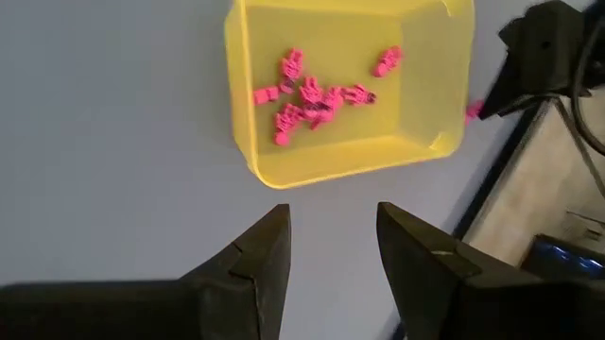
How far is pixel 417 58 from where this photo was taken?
0.916 ft

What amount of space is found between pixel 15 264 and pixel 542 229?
116.67 inches

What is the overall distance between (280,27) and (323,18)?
3.9 cm

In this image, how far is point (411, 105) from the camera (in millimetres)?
295

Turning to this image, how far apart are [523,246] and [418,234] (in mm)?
2760

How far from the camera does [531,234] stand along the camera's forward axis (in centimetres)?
226.5

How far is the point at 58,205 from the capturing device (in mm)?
197

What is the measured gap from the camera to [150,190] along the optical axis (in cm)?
22.0

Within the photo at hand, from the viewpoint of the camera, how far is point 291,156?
9.89 inches

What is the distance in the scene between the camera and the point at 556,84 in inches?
9.14

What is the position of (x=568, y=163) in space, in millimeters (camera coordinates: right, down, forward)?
(1988, -47, 2264)

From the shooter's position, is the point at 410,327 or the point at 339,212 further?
the point at 339,212

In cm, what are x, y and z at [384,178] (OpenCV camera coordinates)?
(8.7, 0.8, 32.3)

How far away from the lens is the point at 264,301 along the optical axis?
0.221ft

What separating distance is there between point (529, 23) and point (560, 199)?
2803mm

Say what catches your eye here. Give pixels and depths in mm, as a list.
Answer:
- yellow tray [452,76]: 255 mm

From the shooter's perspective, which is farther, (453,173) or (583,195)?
(583,195)
